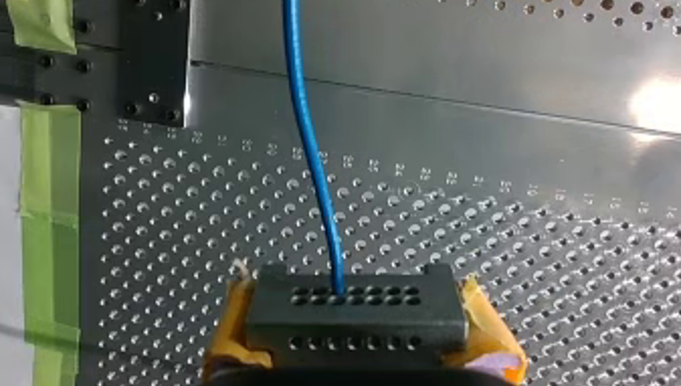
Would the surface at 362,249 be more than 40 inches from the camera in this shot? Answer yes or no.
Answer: No
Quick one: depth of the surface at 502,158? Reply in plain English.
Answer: Relative to the camera, the surface at 502,158 sits at a depth of 17.7 inches.
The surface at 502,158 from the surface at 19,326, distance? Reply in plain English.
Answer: The vector from the surface at 502,158 to the surface at 19,326 has a length of 17.3 inches.
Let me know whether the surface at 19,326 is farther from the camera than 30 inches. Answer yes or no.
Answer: No
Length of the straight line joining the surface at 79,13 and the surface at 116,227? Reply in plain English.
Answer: distance from the surface at 79,13 to the surface at 116,227 is roughly 6.6 inches
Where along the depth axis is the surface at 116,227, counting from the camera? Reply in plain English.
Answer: The surface at 116,227 lies at roughly 19.8 inches from the camera.
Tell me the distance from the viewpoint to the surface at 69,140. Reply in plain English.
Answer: The distance between the lens and the surface at 69,140 is 19.3 inches.
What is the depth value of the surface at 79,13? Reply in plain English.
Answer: The distance from the camera to the surface at 79,13 is 18.3 inches.
